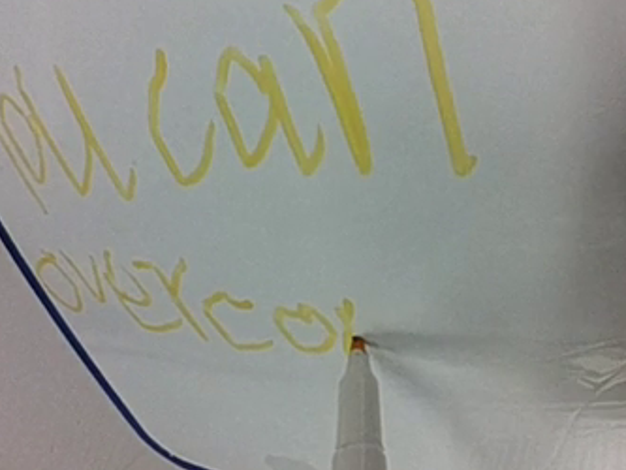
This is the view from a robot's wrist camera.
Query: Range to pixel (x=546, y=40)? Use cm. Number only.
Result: 8.2
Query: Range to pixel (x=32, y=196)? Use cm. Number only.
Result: 17.9
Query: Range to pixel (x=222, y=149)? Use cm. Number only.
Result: 12.7
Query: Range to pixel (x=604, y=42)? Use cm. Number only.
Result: 7.7
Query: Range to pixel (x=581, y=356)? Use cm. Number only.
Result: 11.6
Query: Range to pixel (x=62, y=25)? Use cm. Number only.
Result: 12.7
